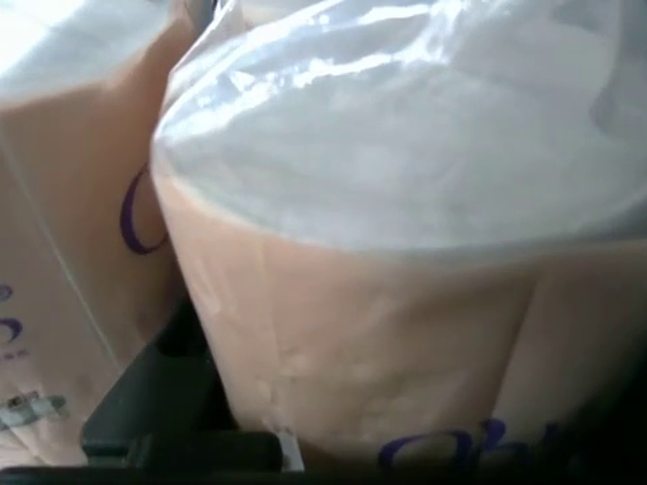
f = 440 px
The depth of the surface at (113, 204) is 8.9cm.
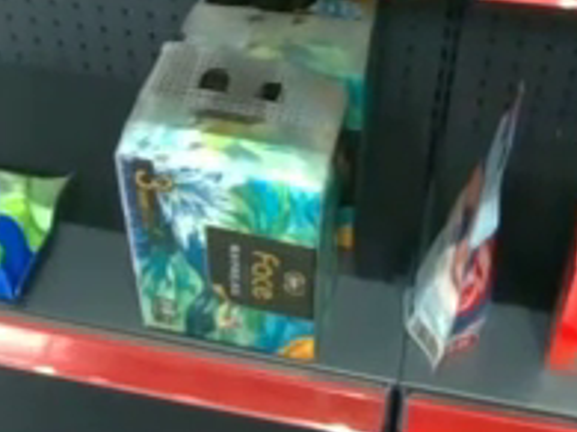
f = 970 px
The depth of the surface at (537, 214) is 82.3cm.
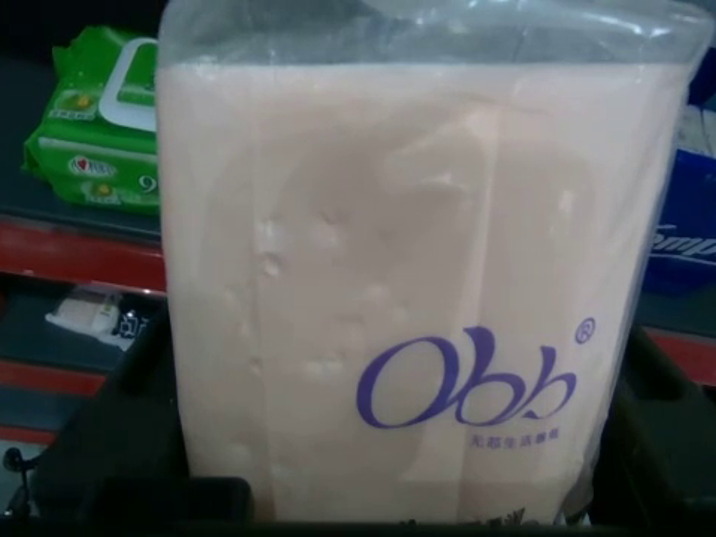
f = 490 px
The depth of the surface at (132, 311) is 66.0cm.
